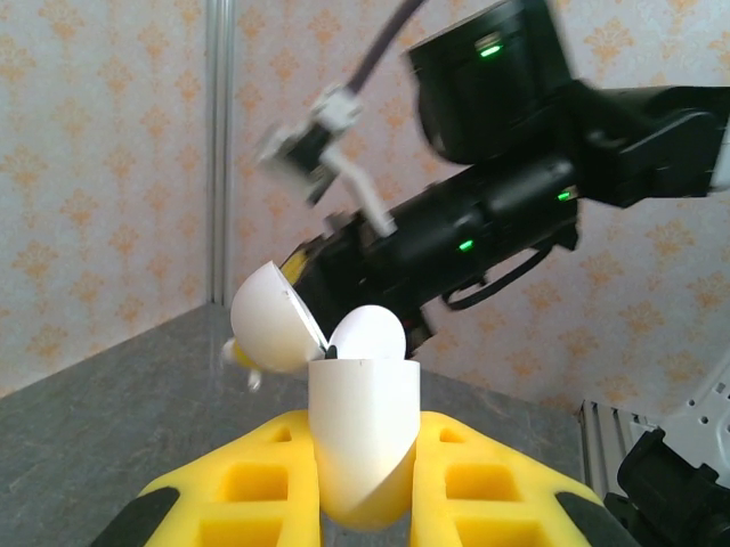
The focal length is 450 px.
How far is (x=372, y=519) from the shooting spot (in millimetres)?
73

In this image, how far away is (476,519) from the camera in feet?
0.183

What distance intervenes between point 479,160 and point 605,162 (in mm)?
62

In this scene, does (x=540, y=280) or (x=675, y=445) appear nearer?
(x=675, y=445)

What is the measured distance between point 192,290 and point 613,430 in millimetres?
779

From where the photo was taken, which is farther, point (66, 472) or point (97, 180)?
point (97, 180)

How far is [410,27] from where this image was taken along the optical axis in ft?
2.238

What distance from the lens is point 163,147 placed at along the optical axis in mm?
757

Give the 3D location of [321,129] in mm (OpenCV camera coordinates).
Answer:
(-18, -67, 205)

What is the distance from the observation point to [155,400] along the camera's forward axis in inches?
23.65

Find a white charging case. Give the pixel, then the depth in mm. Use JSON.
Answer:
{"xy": [364, 439], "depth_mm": 73}

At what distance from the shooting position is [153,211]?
768 mm

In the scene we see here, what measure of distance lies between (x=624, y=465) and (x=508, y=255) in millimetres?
294

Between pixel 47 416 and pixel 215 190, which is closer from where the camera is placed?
pixel 47 416

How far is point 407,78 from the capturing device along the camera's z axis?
0.703 metres

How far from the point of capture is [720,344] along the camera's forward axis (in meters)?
0.631

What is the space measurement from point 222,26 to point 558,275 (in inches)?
27.68

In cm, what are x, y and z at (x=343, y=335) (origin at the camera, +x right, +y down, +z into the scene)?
(-0.3, 1.2, 8.8)
